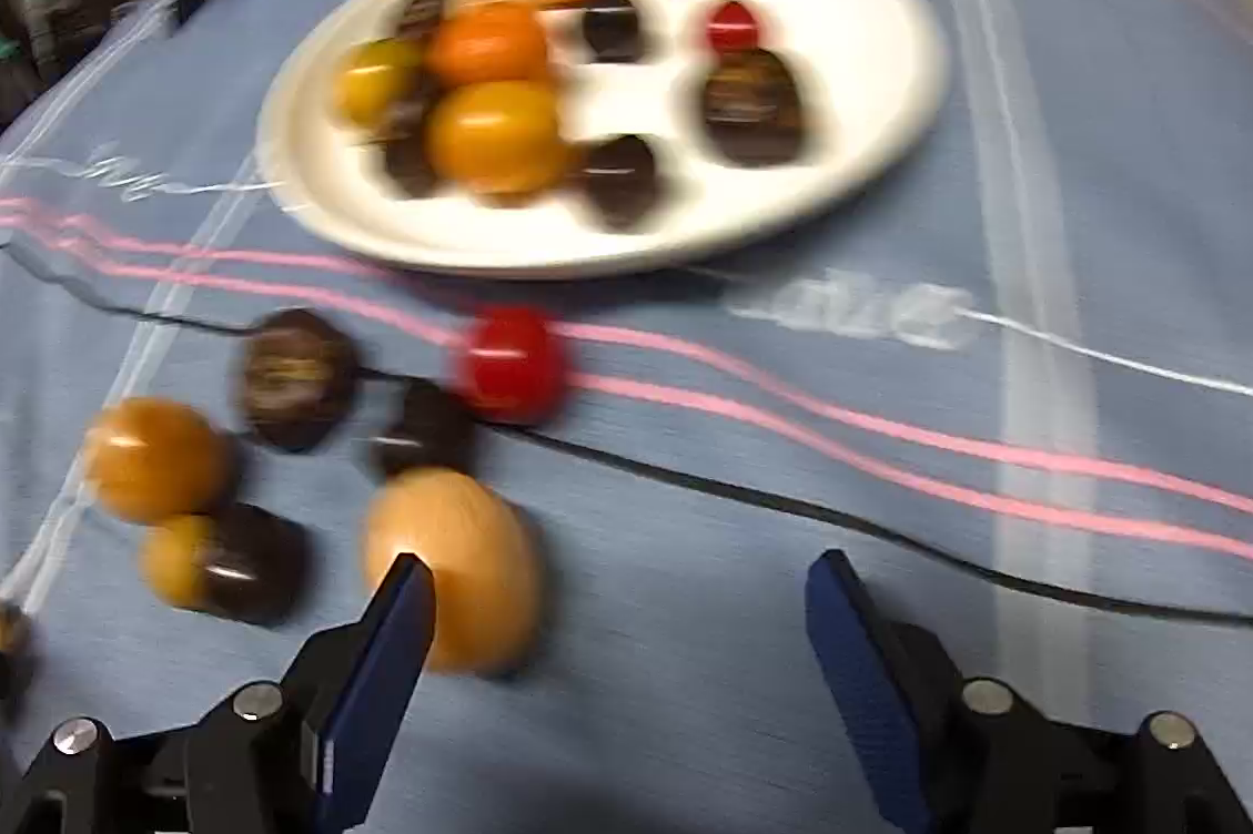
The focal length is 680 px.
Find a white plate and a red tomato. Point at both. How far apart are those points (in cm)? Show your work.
White plate: at (866, 48), depth ≈ 22.8 cm
Red tomato: at (514, 363), depth ≈ 17.0 cm
Offset across the image ≈ 17.4 cm
Depth offset = 22.8 − 17.0 = 5.8 cm
Distance = √(offset across the image² + depth offset²) = √(17.4² + 5.8²) = 18.3 cm
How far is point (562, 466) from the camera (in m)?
0.178
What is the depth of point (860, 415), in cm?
17.1
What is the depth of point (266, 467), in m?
0.191
